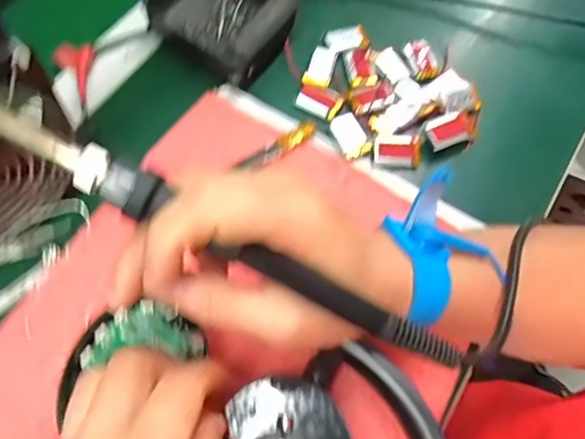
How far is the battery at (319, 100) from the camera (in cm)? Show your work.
Opposite edges: (299, 91), (341, 110)
Physical size ≈ 3.3 cm
Size in pixels = √((341 - 299)² + (110 - 91)²) = 46 px
Focal length ≈ 520 px
Distance from the camera = focal length × physical size / size in pixels = 520 × 3.3 / 46 = 37.3 cm
